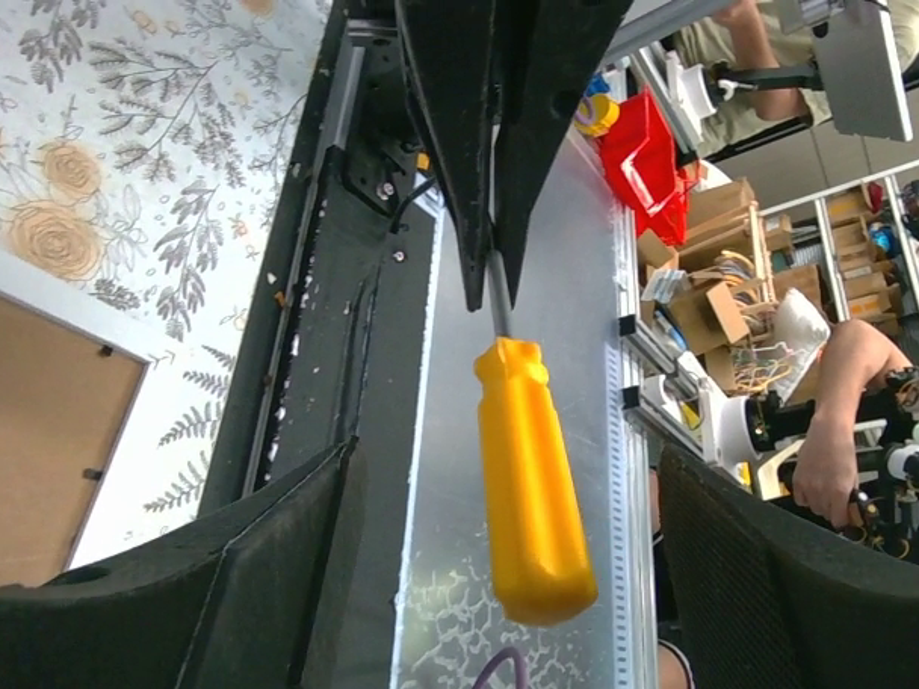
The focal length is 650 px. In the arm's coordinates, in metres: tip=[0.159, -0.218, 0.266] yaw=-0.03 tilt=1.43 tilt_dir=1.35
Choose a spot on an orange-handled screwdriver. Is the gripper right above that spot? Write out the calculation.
Orange-handled screwdriver: at (534, 484)
Spot straight below the gripper: (28, 561)
Error right in the picture: about -0.017 m (as if seen from straight overhead; perspective puts the point's pixel right of the landing spot)
Error up in the picture: about -0.015 m (as if seen from straight overhead; perspective puts the point's pixel above the landing spot)
Picture right, in the arm's axes = (cos(yaw), sin(yaw)) = (cos(-0.03), sin(-0.03)) = (1.000, -0.030)
Picture up, in the arm's axes = (-sin(yaw), cos(yaw)) = (0.030, 1.000)
Move = error right * picture right + error up * picture up = -0.017 * (1.000, -0.030) + (-0.015) * (0.030, 1.000) = (-0.017, -0.014) m
Goal = tip + move = (0.159, -0.218) + (-0.017, -0.014) = (0.142, -0.232) m
Distance to move = sqrt((-0.017)^2 + (-0.014)^2) = 0.022 m
Lined up (within 0.02 m)? 0.022 >= 0.02, so no
